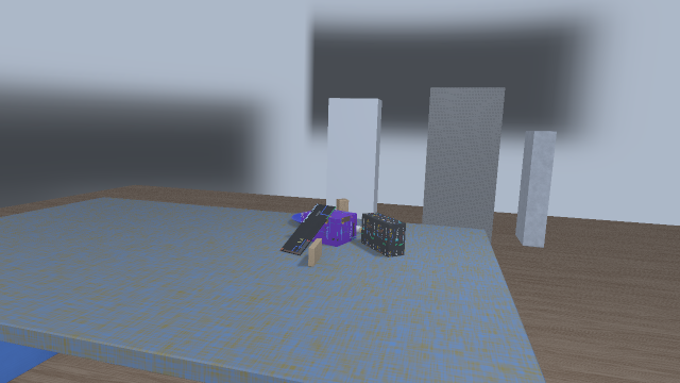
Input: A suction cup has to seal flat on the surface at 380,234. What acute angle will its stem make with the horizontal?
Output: about 0°
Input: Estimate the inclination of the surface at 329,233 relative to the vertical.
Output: about 0°
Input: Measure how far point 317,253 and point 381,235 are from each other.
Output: about 6.7 in
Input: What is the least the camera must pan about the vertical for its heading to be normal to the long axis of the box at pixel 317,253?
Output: about 81°
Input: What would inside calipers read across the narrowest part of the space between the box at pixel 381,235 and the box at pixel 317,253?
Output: about 5.5 in
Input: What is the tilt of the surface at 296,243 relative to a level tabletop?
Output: about 32°
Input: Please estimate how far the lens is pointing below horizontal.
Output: about 9°
